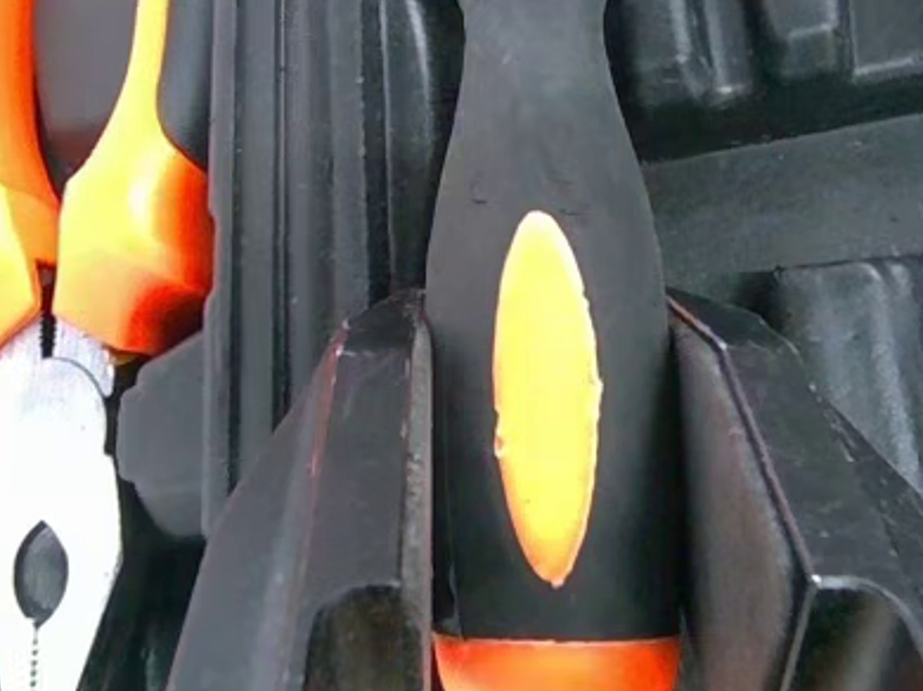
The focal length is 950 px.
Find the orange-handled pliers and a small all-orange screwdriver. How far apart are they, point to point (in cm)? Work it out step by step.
Orange-handled pliers: pixel (124, 242), depth ≈ 11.5 cm
Small all-orange screwdriver: pixel (554, 644), depth ≈ 7.5 cm
Gap in the image plane ≈ 5.9 cm
Depth gap = 11.5 − 7.5 = 4.0 cm
Total distance = √(gap in the image plane² + depth gap²) = √(5.9² + 4.0²) = 7.1 cm
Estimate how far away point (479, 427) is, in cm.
7.9
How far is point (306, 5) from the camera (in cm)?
11.5
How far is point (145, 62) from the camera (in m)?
0.121
